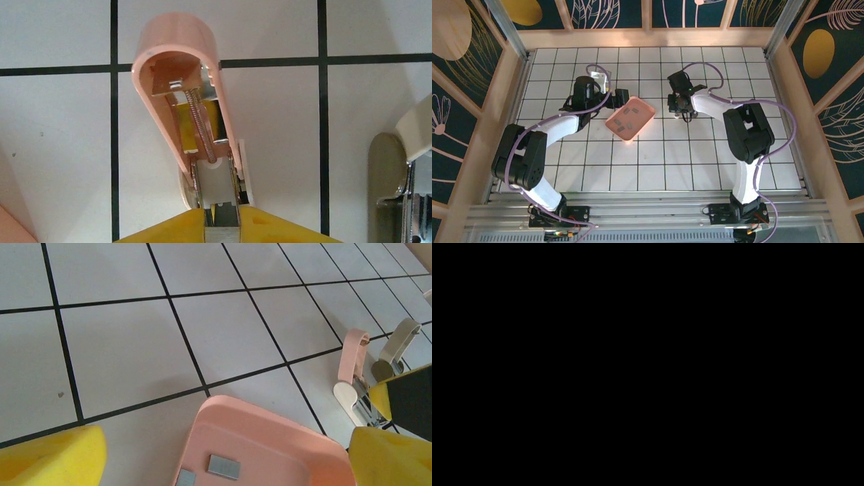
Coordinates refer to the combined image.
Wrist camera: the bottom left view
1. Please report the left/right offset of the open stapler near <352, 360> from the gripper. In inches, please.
5.0 inches to the right
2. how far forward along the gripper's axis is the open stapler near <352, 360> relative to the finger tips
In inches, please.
About 6.9 inches
